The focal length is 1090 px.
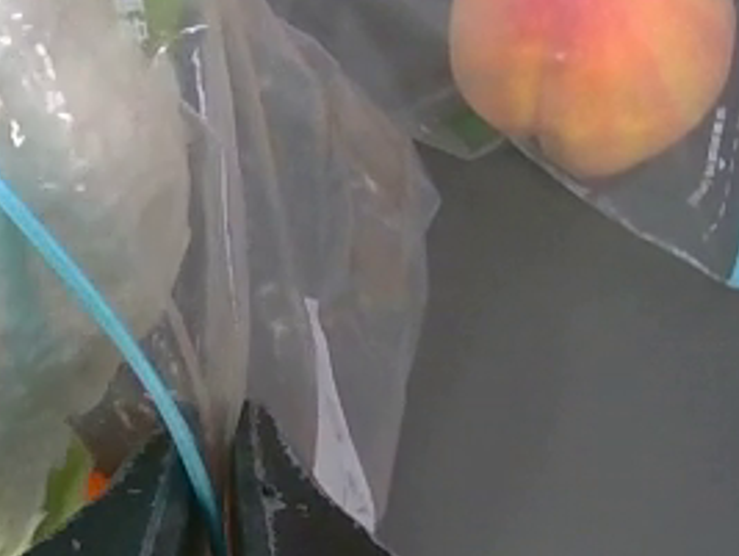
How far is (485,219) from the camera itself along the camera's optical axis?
0.332 meters

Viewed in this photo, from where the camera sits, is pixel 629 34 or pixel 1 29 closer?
pixel 1 29

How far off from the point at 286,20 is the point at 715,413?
16.7 centimetres

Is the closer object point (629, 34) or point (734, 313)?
point (629, 34)

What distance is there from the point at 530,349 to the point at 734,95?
0.291 ft

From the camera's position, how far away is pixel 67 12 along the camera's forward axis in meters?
0.112

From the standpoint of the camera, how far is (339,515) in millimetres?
107

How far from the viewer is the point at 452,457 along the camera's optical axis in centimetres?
32.0

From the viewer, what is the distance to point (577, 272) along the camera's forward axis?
1.068 ft

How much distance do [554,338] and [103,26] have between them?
22.7 centimetres

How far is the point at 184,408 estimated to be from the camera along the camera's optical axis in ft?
0.405

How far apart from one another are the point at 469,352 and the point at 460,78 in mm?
79

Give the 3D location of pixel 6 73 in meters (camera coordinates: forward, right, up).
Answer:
(0.106, -0.037, 0.021)

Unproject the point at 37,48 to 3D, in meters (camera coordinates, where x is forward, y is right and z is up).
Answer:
(0.108, -0.034, 0.024)

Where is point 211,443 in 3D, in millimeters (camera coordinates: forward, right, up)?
(126, -19, -19)

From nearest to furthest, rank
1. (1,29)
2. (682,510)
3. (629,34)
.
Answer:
(1,29) → (629,34) → (682,510)

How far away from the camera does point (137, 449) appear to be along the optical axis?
13.6 cm

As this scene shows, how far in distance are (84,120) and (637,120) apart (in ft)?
0.657

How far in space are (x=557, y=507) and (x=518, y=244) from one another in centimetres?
7.7

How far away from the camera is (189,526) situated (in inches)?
4.35

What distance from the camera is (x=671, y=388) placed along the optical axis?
0.317m

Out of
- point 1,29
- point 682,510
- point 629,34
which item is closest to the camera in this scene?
point 1,29
